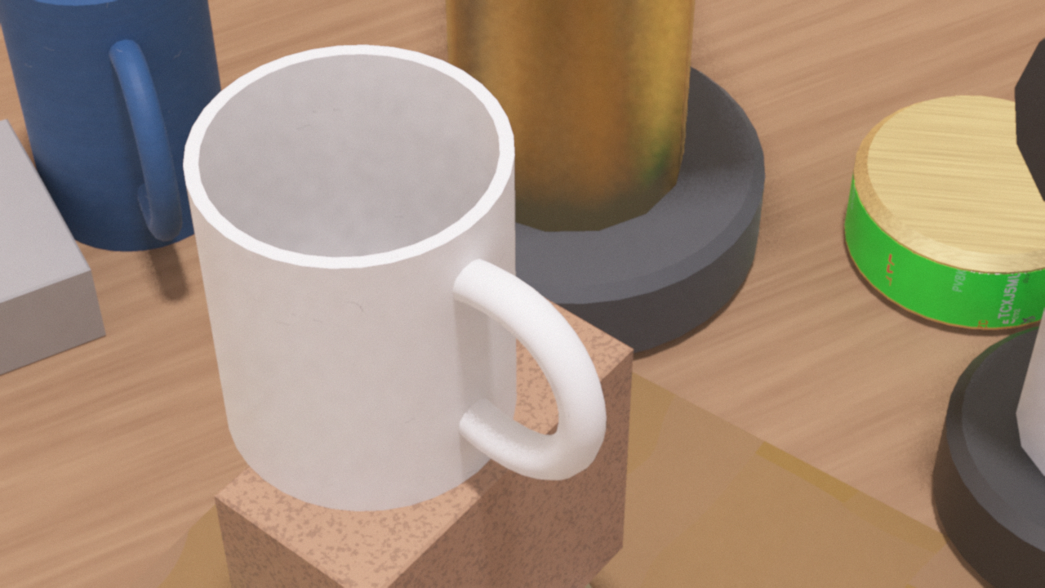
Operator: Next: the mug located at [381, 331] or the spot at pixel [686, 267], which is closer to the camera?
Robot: the mug located at [381, 331]
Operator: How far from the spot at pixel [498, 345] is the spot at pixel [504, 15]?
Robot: about 16.6 centimetres
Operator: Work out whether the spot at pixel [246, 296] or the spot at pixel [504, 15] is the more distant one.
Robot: the spot at pixel [504, 15]
